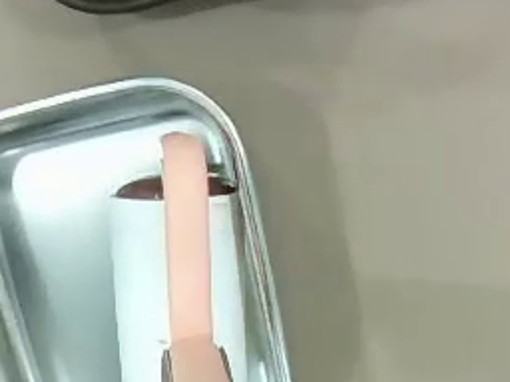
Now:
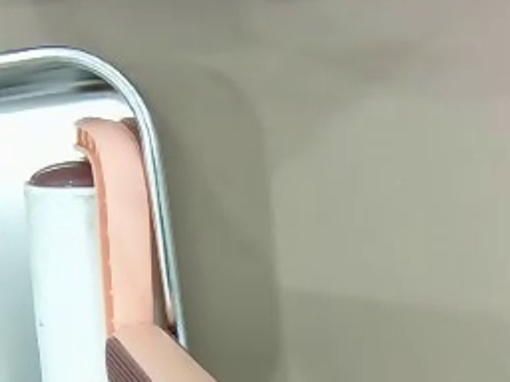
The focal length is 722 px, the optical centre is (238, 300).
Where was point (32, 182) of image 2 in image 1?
[126, 201]
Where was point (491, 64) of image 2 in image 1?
out of view
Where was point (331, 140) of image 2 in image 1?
[391, 140]
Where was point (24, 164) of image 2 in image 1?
[107, 185]
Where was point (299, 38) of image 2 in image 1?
[354, 50]
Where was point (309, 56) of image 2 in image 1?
[365, 66]
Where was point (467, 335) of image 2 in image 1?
out of view
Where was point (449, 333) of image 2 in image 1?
out of view
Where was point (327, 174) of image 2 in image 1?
[390, 172]
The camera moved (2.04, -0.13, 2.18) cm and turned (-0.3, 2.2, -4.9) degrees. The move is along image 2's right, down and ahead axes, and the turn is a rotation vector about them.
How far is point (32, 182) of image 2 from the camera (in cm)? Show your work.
Same point in image 1: (126, 201)
Lens distortion: too large to triangulate
Depth ~ 22.0 cm
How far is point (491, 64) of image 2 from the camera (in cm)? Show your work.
Same point in image 1: out of view, so can't triangulate
Depth ~ 23.4 cm
